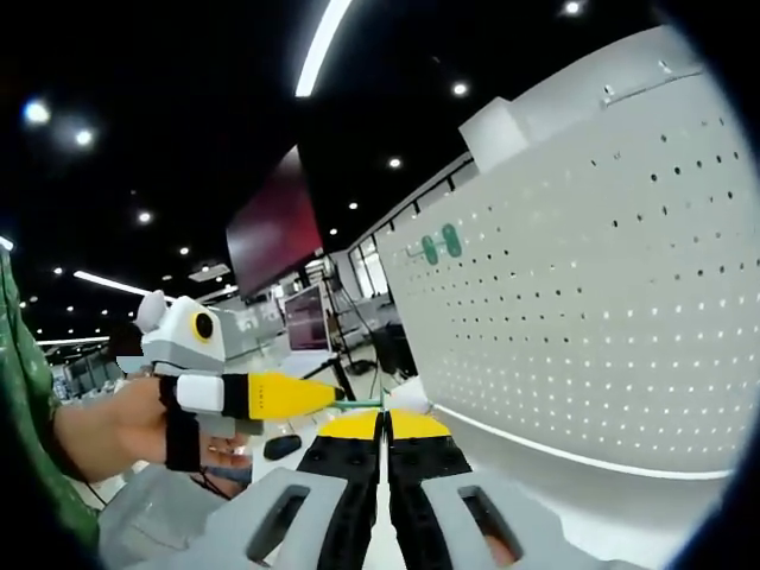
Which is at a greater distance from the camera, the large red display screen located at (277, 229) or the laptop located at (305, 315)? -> the laptop
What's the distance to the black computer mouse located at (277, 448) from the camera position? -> 0.444 m
